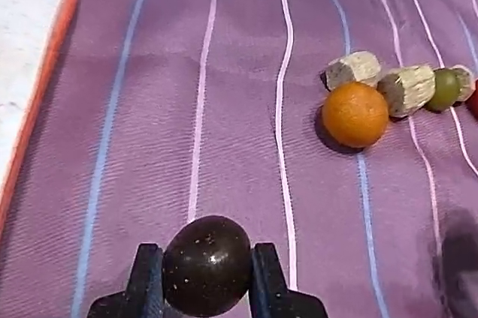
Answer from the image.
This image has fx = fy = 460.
Query: To get to the smaller orange fruit near <352, 111>, which way along the depth axis does the dark round fruit near <207, 260> move, closer to the camera or farther from it?
(A) farther
(B) closer
Result: A
Query: In the photo, is the smaller orange fruit near <352, 111> right or left of the dark round fruit near <207, 260>?
(A) right
(B) left
Result: A
Query: Does the smaller orange fruit near <352, 111> measure less than 6 cm in width?
(A) Yes
(B) No
Result: A
Query: Direction in the image for moving the smaller orange fruit near <352, 111> to the dark round fruit near <207, 260>? Select up or down.
(A) up
(B) down
Result: B
